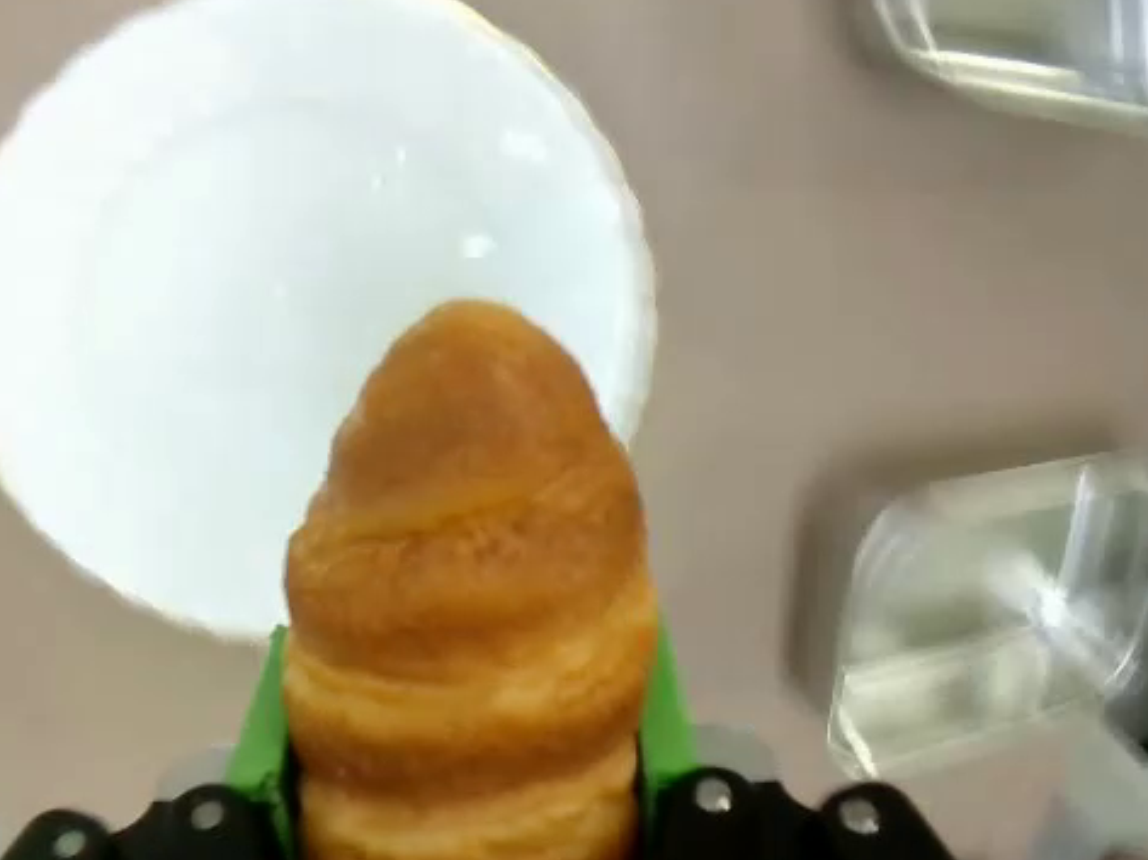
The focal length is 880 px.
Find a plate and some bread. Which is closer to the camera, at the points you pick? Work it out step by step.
Plate: pixel (285, 166), depth: about 24.9 cm
Bread: pixel (469, 581), depth: about 9.8 cm
Comparison: 9.8 < 24.9
Answer: bread
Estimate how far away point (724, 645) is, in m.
0.346
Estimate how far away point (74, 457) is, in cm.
27.9
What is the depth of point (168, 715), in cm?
33.9
